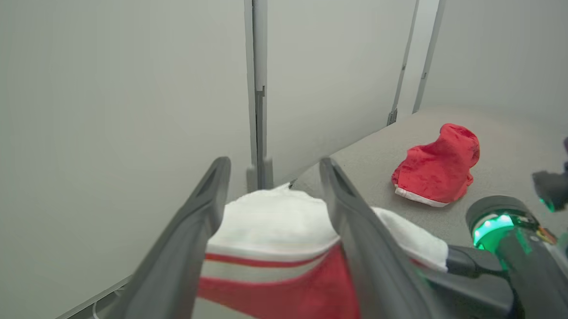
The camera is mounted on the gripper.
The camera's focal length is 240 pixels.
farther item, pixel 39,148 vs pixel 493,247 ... pixel 39,148
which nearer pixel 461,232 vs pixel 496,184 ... pixel 461,232
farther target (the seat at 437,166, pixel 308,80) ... pixel 308,80
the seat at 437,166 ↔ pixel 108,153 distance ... 26 in
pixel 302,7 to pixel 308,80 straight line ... 9 in
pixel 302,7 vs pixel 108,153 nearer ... pixel 108,153
